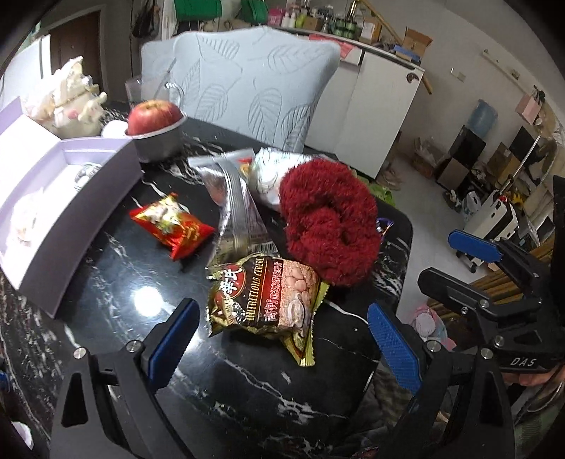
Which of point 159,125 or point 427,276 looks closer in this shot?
point 427,276

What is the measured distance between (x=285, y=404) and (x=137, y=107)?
1.206 ft

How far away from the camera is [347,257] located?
0.153 meters

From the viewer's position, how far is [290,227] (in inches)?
6.58

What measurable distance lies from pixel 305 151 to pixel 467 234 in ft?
4.997

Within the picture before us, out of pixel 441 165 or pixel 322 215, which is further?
pixel 441 165

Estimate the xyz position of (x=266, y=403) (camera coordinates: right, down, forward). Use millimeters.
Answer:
(-11, 120, 124)

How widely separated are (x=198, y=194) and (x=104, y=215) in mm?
121

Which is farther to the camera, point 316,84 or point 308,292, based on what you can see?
point 316,84

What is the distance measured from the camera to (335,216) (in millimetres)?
159

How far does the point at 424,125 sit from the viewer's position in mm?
1800

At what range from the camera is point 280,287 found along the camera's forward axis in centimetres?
14.0

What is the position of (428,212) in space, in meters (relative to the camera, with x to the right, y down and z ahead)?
(1.276, -0.230, 1.558)

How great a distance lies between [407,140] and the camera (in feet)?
6.679

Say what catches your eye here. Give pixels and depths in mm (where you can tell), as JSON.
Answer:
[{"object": "apple", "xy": [155, 113], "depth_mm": 206}, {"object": "silver foil bag", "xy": [268, 173], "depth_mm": 212}, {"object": "open lilac box", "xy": [53, 198]}, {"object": "clear zip bag", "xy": [233, 198]}, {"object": "cereal packet", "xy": [261, 297], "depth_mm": 132}, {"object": "leaf-patterned cover", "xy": [247, 88], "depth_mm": 404}]

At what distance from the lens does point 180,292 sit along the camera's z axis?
0.166 metres

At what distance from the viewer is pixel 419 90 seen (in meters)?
1.548

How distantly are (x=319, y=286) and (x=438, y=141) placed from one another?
8.853 feet
